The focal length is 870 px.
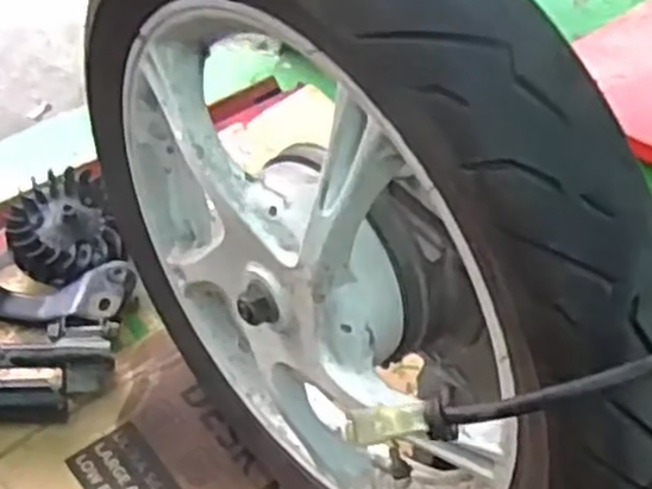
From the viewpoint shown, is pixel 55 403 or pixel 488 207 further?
pixel 55 403

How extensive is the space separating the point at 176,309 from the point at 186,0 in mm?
306

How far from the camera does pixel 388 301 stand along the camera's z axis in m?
0.532

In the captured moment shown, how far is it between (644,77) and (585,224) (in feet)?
6.564

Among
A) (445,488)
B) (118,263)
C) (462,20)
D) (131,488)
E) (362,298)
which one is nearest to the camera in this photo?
(462,20)

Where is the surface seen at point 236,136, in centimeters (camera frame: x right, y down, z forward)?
(-10.6, -12.1, 100.2)

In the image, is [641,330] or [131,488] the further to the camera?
[131,488]

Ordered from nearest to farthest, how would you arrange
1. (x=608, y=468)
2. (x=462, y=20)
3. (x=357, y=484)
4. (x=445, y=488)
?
(x=462, y=20) → (x=608, y=468) → (x=445, y=488) → (x=357, y=484)

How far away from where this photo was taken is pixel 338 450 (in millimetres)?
648

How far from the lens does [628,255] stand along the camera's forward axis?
37.1 cm

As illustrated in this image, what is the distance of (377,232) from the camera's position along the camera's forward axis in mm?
524

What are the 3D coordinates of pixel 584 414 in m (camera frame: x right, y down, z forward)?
(0.111, 0.076, 0.393)

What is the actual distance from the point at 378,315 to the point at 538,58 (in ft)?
0.668

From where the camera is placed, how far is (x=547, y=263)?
373mm

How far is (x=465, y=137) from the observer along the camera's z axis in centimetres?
37.3

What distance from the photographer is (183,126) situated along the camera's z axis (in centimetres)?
55.5

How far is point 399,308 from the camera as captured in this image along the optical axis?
0.538 metres

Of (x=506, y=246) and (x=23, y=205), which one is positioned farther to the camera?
(x=23, y=205)

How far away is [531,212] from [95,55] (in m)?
0.369

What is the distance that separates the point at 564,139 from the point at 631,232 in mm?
46

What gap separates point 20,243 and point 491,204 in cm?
59.5

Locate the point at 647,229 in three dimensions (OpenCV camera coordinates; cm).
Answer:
(12.9, -0.5, 38.0)

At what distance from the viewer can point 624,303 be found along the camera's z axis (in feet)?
1.228
